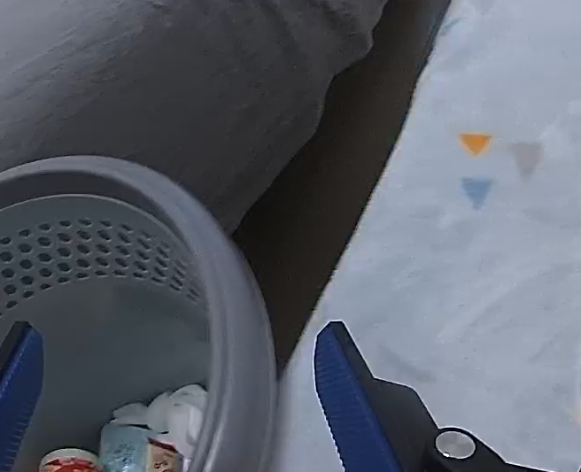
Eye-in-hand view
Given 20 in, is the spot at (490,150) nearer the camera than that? yes
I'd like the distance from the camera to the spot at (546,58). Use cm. 27.5 cm
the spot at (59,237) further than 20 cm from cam yes
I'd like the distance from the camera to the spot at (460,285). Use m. 0.206 m
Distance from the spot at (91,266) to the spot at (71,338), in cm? 7.6 cm
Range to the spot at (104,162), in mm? 254 mm
